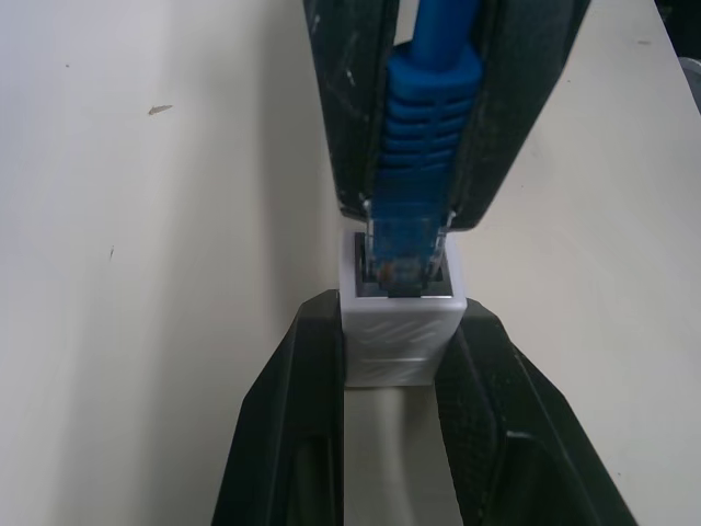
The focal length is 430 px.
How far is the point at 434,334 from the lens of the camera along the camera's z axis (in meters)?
0.075

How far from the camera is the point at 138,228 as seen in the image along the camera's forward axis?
11.4cm

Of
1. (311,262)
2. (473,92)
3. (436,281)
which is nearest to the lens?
(473,92)

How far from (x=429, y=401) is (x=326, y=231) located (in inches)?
1.98

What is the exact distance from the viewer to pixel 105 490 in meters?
0.086

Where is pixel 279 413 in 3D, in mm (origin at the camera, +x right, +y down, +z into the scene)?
(-10, 21, 61)

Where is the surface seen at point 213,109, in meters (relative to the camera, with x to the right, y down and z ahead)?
(-0.044, -0.050, 0.137)

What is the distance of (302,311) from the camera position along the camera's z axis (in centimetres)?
7.9

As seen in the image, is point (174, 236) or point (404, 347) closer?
point (404, 347)

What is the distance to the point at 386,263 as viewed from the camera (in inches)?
2.60

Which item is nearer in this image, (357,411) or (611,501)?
(611,501)

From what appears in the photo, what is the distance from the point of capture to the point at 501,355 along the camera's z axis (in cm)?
6.9

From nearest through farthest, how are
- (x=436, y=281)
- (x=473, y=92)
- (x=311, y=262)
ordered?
(x=473, y=92), (x=436, y=281), (x=311, y=262)

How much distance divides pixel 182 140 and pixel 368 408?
0.095 meters

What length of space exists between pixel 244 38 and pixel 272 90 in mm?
28

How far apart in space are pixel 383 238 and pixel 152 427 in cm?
6.7

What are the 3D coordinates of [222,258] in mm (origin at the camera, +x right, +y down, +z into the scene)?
(-33, -2, 111)

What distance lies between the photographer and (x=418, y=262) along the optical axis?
0.214 feet

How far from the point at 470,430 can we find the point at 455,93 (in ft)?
0.163

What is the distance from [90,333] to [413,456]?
0.078 metres

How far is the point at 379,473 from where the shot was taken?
0.087 metres

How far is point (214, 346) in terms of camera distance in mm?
100

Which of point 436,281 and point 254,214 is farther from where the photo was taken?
point 254,214
